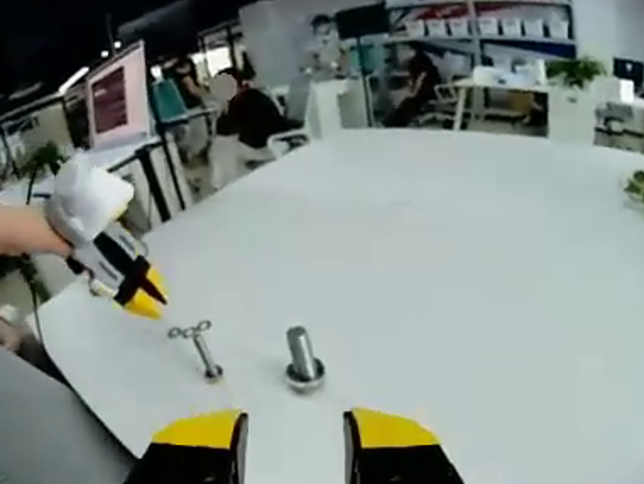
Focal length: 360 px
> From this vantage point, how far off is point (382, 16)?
3.61 metres
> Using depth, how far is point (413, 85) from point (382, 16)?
1.23 metres
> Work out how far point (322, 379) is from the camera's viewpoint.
0.32 metres
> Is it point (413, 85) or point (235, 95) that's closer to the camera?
point (235, 95)
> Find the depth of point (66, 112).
4.05 metres
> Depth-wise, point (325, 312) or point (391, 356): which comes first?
point (391, 356)
